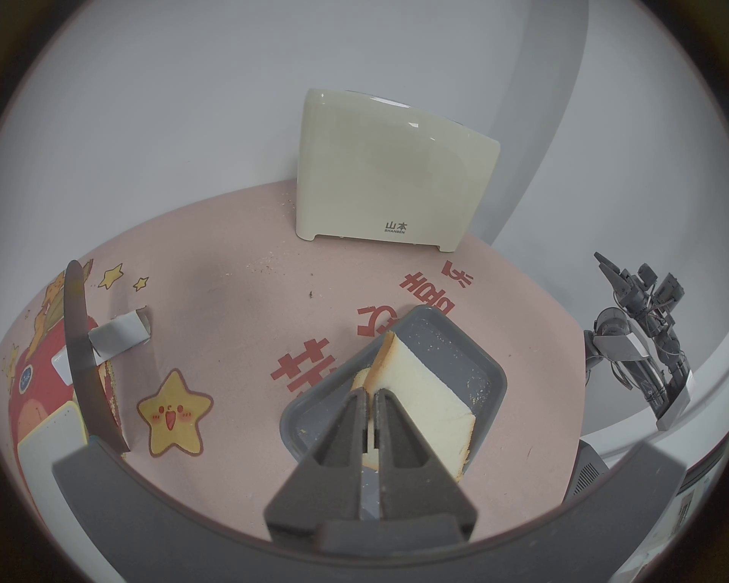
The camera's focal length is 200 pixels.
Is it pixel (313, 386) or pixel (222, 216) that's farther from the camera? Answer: Pixel (222, 216)
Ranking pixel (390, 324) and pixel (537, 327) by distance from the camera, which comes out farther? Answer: Pixel (537, 327)
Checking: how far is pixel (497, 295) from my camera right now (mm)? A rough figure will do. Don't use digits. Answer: Two hundred thirty-nine millimetres
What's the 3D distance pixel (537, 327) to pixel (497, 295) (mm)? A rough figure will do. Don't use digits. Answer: Seventy-two millimetres
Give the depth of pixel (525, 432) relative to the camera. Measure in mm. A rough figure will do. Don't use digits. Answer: One hundred twenty millimetres
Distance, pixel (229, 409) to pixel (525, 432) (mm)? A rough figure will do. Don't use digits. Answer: Two hundred thirty-five millimetres
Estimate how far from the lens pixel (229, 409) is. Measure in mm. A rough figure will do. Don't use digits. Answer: One hundred four millimetres
